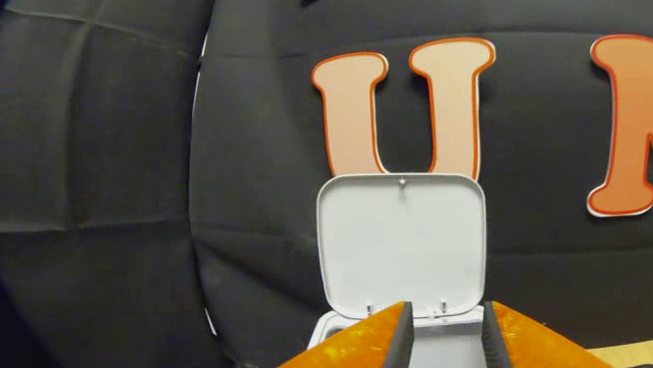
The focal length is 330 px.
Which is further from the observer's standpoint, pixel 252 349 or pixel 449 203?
pixel 252 349

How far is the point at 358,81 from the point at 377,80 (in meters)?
0.036

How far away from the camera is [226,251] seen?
0.670 m

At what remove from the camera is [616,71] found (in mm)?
296

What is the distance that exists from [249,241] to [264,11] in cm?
56.7

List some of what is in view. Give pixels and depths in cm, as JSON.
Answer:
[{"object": "raised lid", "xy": [401, 245], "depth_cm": 35.4}]

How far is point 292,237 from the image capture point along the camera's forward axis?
24.80 inches

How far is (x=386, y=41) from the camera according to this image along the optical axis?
500 millimetres

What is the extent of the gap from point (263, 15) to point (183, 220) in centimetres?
53.6

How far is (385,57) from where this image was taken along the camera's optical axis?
503mm

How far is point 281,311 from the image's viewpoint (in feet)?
2.176

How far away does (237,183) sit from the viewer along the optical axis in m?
0.650

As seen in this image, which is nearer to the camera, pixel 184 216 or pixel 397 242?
pixel 397 242

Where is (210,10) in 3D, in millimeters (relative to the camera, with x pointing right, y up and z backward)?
(-346, 464, -675)

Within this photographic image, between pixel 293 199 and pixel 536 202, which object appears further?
pixel 293 199

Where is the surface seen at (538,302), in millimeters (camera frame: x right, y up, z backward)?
(339, -249, -428)

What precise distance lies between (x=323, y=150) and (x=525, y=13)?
1.478 ft

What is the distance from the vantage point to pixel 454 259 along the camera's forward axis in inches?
13.59
